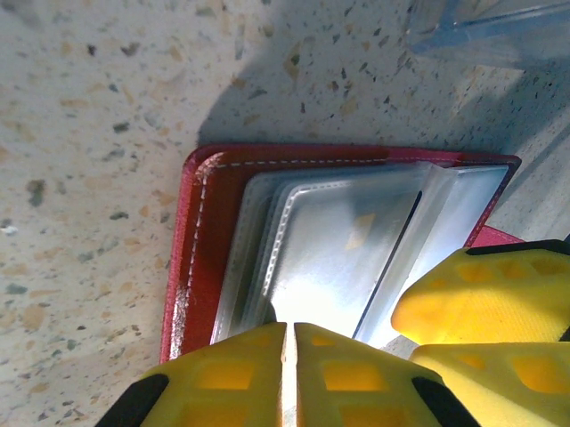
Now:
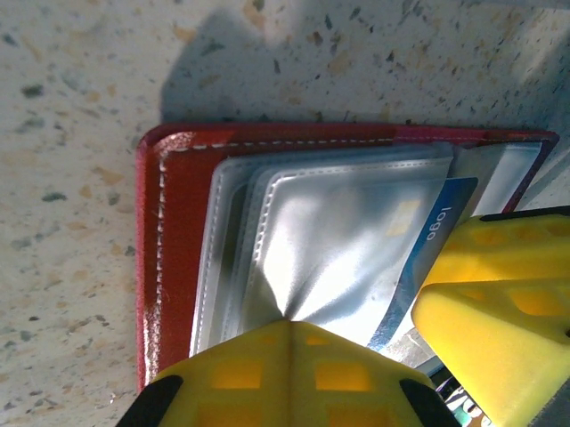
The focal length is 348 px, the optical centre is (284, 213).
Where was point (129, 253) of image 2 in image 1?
[168, 266]
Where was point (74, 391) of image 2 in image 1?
[100, 402]
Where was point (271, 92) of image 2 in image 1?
[296, 128]
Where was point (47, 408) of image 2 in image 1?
[74, 419]
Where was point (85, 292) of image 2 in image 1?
[127, 302]
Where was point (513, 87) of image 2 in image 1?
[476, 124]
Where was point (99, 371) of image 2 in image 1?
[124, 381]
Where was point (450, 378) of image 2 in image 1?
hidden
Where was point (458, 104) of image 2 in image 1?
[435, 137]
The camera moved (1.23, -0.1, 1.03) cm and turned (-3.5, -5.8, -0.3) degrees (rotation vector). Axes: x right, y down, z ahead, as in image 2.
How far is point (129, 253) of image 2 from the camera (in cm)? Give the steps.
Same point in image 1: (168, 266)
Lens distortion: small
Corrected for the turn = (168, 266) rotated by (3.5, 5.8, 0.3) degrees = (206, 243)
Disparity in x = 206 - 129 = 77 px
Pixels from centre = 206 - 284 = -78 px
Depth = (focal length * move right - pixels from centre * move ahead) / disparity = (348 * 1.23 - (-78) * 1.03) / 77 = (428.04 - (-80.34)) / 77 = 508.38 / 77 = 6.6 cm
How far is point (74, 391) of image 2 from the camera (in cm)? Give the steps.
Same point in image 1: (100, 402)
Lens distortion: small
Corrected for the turn = (100, 402) rotated by (3.5, 5.8, 0.3) degrees = (147, 367)
Disparity in x = 147 - 74 = 73 px
Pixels from centre = 147 - 284 = -137 px
Depth = (focal length * move right - pixels from centre * move ahead) / disparity = (348 * 1.23 - (-137) * 1.03) / 73 = (428.04 - (-141.11)) / 73 = 569.15 / 73 = 7.8 cm
